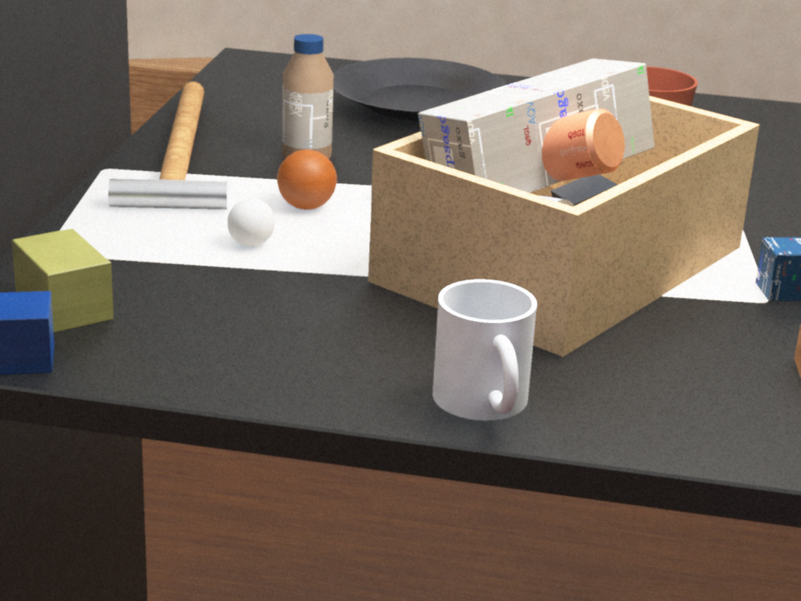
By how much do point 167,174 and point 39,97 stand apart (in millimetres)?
333

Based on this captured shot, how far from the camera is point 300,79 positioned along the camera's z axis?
149.9 centimetres

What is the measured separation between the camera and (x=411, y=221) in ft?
4.015

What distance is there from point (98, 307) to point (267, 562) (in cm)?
135.6

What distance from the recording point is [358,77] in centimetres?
176.0

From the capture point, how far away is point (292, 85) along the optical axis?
4.936 ft

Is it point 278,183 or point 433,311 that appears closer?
point 433,311

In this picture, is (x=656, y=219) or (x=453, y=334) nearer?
(x=453, y=334)

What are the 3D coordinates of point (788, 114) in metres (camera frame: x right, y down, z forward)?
(0.458, -0.219, 1.754)

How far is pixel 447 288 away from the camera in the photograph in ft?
3.566

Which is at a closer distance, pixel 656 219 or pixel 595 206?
pixel 595 206

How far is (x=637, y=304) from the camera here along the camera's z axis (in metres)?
1.245

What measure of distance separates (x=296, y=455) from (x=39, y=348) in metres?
0.209

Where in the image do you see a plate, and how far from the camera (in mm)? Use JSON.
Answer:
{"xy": [411, 84], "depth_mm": 1780}

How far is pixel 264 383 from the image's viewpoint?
110.8 centimetres

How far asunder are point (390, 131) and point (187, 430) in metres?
0.643

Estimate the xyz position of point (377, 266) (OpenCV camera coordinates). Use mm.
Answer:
(-20, -29, 1265)

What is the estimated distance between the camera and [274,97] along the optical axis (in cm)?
172.6

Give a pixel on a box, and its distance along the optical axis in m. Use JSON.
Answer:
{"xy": [525, 116], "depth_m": 1.218}
